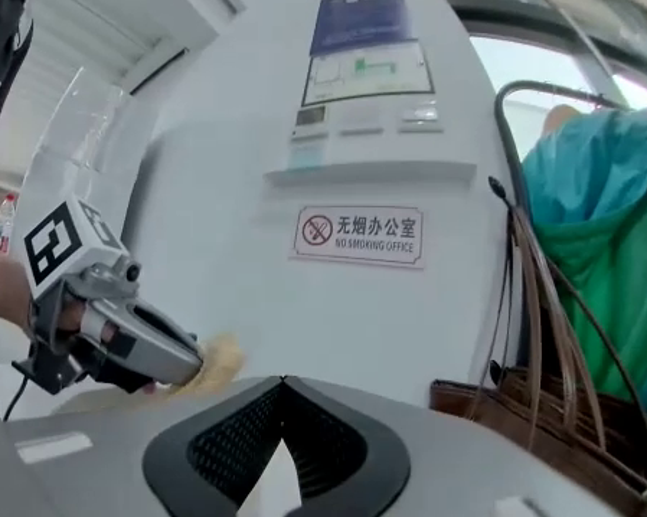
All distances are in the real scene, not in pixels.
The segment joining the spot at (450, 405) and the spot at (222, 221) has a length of 614 millimetres.
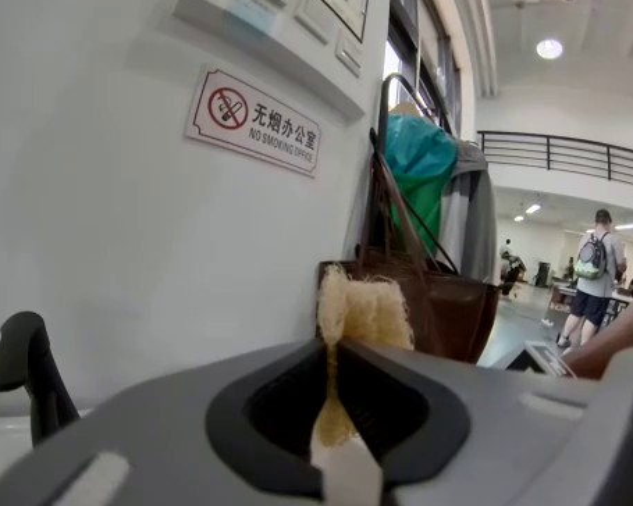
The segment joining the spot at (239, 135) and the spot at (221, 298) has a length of 261 millimetres.
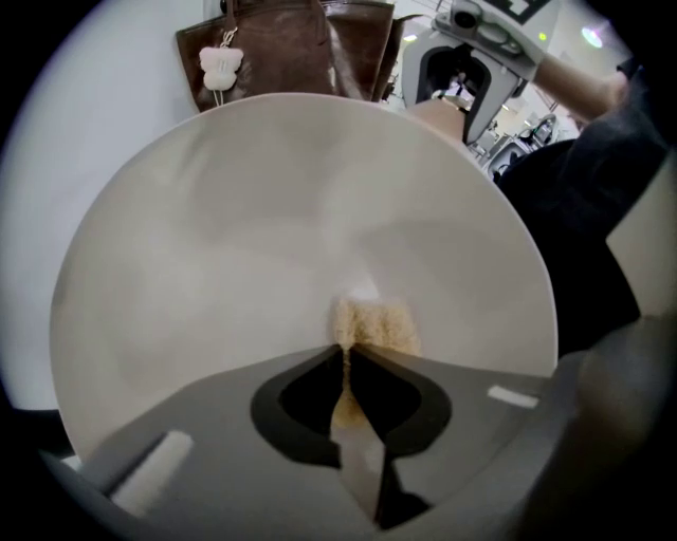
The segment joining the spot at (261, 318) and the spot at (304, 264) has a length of 57 millimetres.
